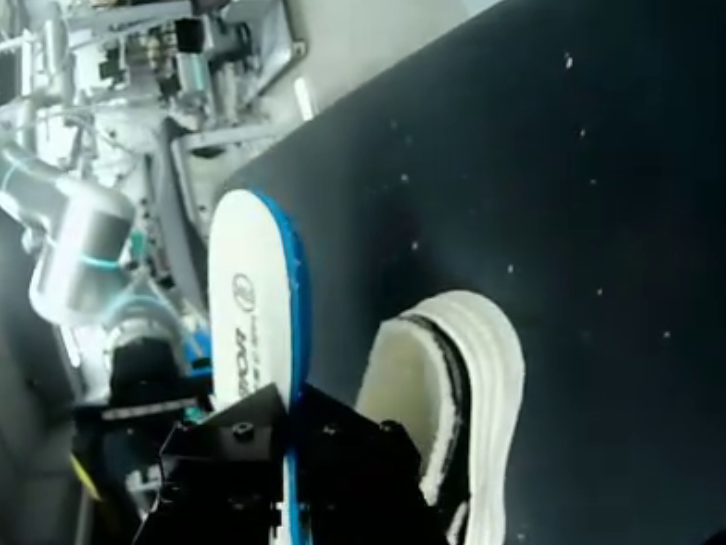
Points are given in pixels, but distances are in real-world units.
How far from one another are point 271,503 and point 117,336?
1.205 ft

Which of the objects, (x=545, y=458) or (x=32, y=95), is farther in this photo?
(x=32, y=95)

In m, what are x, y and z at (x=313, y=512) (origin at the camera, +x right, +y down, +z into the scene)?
(-0.007, 0.048, 0.067)

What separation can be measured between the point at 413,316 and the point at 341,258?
0.14 meters

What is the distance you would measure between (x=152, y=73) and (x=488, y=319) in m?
3.91

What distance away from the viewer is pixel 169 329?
1.277 feet

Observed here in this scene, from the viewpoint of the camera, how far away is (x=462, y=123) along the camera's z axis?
0.19 metres

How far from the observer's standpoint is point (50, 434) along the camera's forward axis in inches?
135.24

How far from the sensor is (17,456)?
7.944 feet

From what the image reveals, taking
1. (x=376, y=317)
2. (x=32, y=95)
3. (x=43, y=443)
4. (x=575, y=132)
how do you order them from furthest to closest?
(x=43, y=443) → (x=32, y=95) → (x=376, y=317) → (x=575, y=132)

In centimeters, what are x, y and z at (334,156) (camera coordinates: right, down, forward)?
(-2.1, -9.0, 29.8)

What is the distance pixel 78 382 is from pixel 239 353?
18.310ft

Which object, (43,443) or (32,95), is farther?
(43,443)

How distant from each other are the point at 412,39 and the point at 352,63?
0.36 m

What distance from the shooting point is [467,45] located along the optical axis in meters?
0.17

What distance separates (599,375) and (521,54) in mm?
145

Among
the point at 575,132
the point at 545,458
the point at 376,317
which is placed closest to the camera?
the point at 575,132

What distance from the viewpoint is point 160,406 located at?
0.913 feet

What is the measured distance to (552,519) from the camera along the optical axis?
18.5cm

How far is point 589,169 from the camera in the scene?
13.7 centimetres

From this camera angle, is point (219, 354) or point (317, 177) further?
point (317, 177)

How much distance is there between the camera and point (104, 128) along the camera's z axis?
3307mm

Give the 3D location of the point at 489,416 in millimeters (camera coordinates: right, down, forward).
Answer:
(68, 73, 187)
